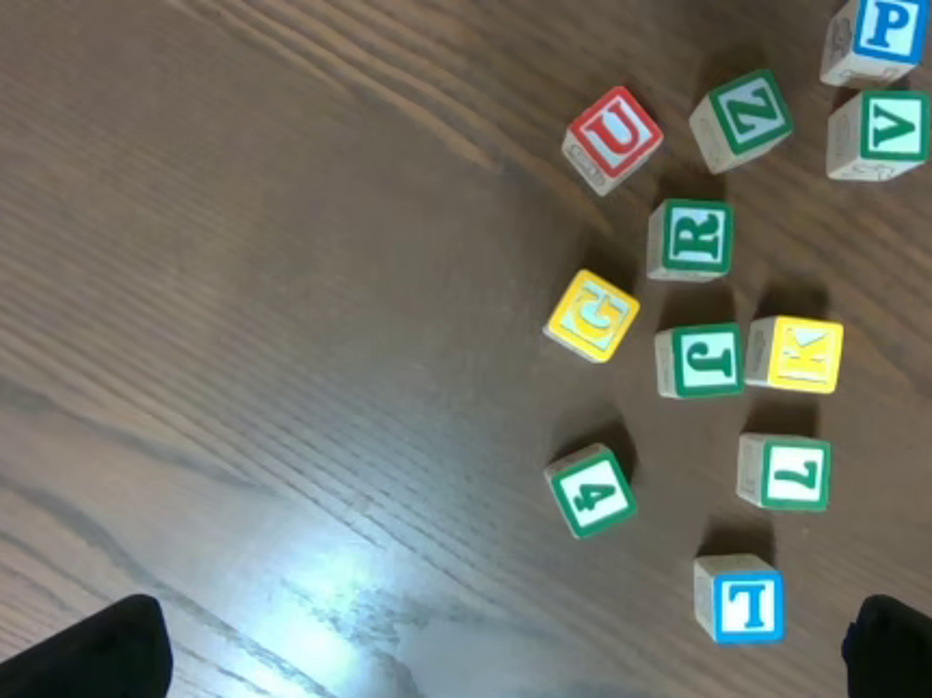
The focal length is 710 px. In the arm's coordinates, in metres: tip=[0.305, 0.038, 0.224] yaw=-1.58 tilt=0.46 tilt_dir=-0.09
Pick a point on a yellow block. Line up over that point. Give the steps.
Yellow block: pixel (595, 312)
Spot straight below the gripper: (480, 461)
Gap right in the picture ~ 0.047 m
Gap up in the picture ~ 0.066 m
Picture right, in the arm's axes = (cos(yaw), sin(yaw)) = (cos(-1.58), sin(-1.58)) = (-0.009, -1.000)
Picture up, in the arm's axes = (-sin(yaw), cos(yaw)) = (1.000, -0.009)
Move = gap right * picture right + gap up * picture up = 0.047 * (-0.009, -1.000) + 0.066 * (1.000, -0.009) = (0.066, -0.048) m
Goal = tip + move = (0.305, 0.038) + (0.066, -0.048) = (0.371, -0.010) m
Length of the move = sqrt(0.066**2 + (-0.048)**2) = 0.082 m
Lined up before moving (within 0.02 m)? 0.082 >= 0.02, so no
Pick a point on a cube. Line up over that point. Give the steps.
Cube: pixel (740, 584)
Spot straight below the gripper: (480, 461)
Gap right in the picture ~ 0.112 m
Gap up in the picture ~ -0.050 m
Picture right, in the arm's axes = (cos(yaw), sin(yaw)) = (cos(-1.58), sin(-1.58)) = (-0.009, -1.000)
Picture up, in the arm's axes = (-sin(yaw), cos(yaw)) = (1.000, -0.009)
Move = gap right * picture right + gap up * picture up = 0.112 * (-0.009, -1.000) + (-0.050) * (1.000, -0.009) = (-0.051, -0.112) m
Goal = tip + move = (0.305, 0.038) + (-0.051, -0.112) = (0.254, -0.074) m
Length of the move = sqrt((-0.051)**2 + (-0.112)**2) = 0.123 m
Lined up before moving (within 0.02 m)? 0.123 >= 0.02, so no
